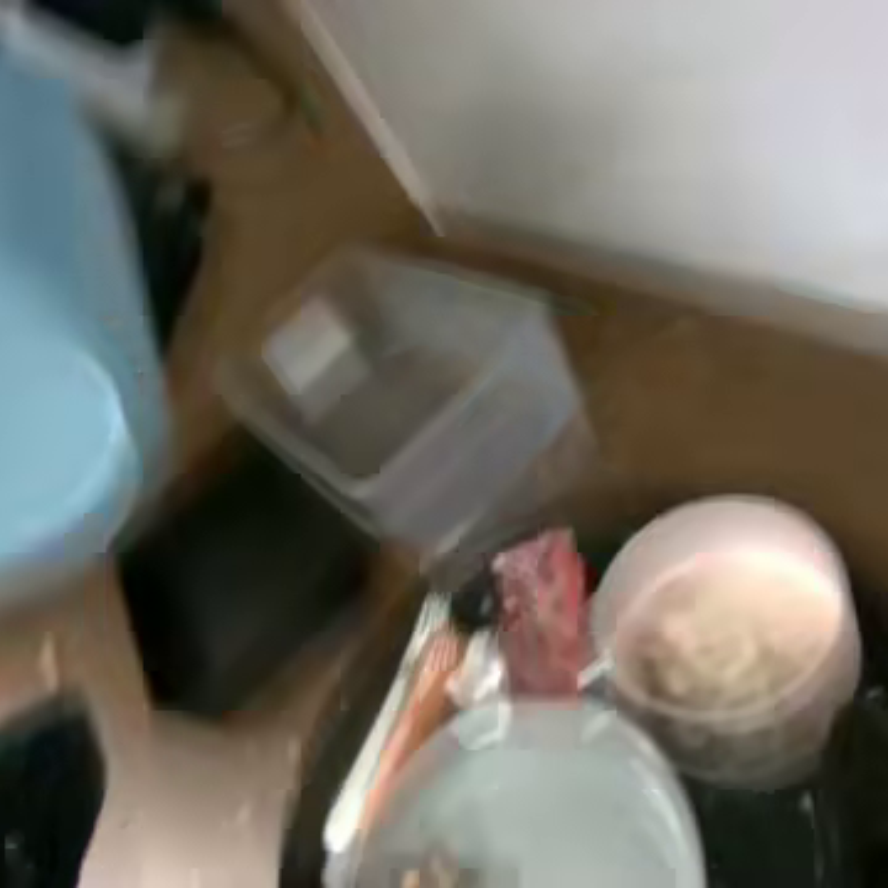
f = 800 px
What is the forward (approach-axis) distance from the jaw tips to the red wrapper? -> 318 millimetres.
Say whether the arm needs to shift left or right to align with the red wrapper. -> Right.
